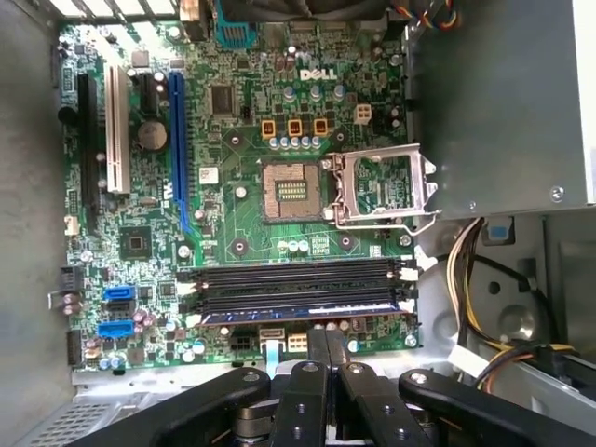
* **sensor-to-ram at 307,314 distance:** 23.6 cm
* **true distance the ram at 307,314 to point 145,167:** 15.1 cm
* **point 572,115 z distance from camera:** 12.9 cm
